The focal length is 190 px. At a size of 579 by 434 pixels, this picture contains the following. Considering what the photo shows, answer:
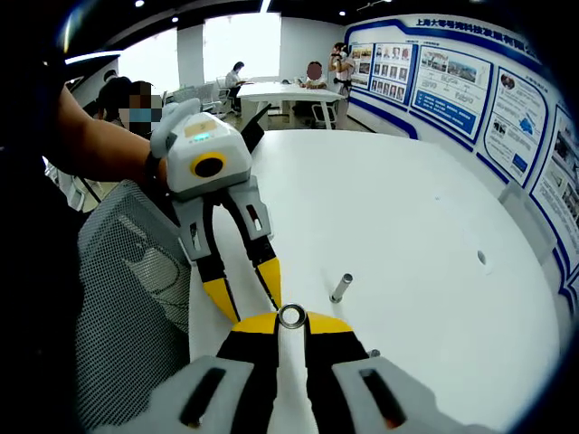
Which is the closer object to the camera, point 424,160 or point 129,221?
point 129,221

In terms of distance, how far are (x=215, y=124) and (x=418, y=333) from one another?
0.335 metres

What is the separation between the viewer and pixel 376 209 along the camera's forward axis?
0.369 metres

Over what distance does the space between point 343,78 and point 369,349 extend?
2.639m

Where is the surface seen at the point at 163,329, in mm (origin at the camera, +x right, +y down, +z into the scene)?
(-168, 137, 178)

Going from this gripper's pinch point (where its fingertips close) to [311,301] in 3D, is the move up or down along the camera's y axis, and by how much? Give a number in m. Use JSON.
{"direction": "down", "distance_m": 0.039}

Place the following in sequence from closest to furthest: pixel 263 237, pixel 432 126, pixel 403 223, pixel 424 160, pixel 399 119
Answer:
pixel 263 237 → pixel 403 223 → pixel 424 160 → pixel 432 126 → pixel 399 119

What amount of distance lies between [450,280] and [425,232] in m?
0.116

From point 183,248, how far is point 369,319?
0.234m

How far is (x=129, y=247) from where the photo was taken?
0.182 m

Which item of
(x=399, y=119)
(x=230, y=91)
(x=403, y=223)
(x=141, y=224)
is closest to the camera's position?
(x=141, y=224)

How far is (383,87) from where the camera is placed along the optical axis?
2320 millimetres

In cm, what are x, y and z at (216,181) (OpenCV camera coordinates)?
(-6.7, -3.7, 15.5)

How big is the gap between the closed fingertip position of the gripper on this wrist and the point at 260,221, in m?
0.088

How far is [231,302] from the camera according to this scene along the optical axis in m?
0.149

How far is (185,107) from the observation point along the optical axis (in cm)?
11.8

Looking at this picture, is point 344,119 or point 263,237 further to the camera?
point 344,119

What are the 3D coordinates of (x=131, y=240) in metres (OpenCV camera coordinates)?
(-0.214, 0.023, 0.187)

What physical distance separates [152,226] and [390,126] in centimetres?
328.4

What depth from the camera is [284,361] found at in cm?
17.8

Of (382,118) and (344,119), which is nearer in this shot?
(344,119)

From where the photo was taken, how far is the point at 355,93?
310.0 cm

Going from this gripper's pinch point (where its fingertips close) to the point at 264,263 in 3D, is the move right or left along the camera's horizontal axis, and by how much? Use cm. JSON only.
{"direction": "left", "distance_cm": 2.9}

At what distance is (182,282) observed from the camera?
25.0 cm

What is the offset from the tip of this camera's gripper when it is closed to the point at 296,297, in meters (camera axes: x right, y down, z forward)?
(0.001, 0.034, 0.112)

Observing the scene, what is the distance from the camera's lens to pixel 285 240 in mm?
304

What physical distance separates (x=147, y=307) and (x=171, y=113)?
22.1cm
